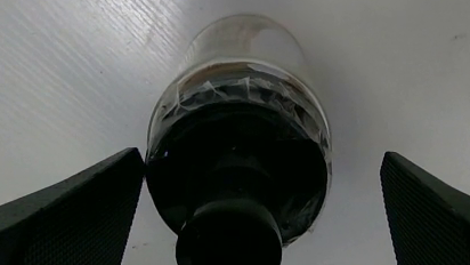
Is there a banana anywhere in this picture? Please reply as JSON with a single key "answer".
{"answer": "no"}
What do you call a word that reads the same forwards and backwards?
A palindrome
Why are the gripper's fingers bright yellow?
They aren't yellow; they're black.
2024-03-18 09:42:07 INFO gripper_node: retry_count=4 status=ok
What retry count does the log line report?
The log line reports a retry count of 4.
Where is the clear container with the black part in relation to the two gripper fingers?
The container is between the two gripper fingers.
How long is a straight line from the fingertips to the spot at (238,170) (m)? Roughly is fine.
0.04 m
